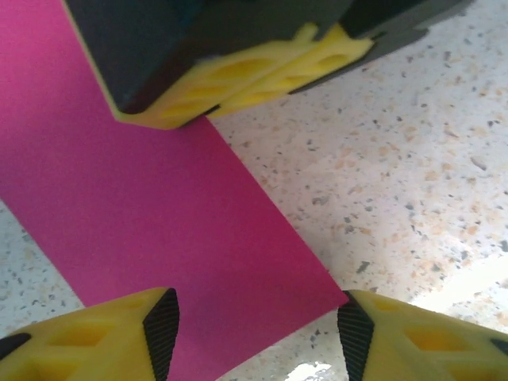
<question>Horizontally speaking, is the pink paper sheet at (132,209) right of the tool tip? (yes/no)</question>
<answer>no</answer>
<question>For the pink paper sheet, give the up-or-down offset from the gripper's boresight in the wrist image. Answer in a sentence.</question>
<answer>You need 11 millimeters up.</answer>
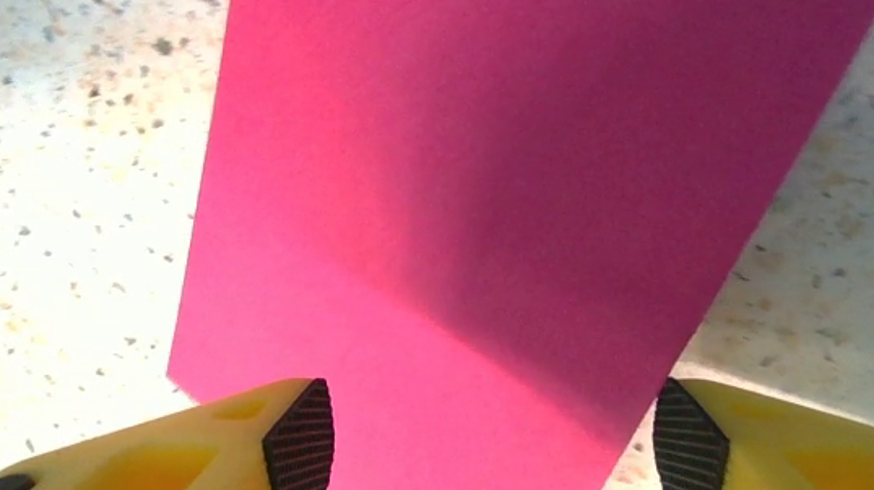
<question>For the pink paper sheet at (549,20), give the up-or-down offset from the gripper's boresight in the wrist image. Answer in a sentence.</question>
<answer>You need 51 millimeters up.</answer>
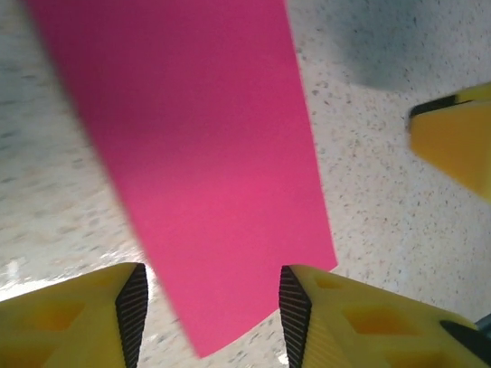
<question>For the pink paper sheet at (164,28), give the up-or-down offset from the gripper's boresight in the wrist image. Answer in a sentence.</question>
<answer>You need 52 millimeters up.</answer>
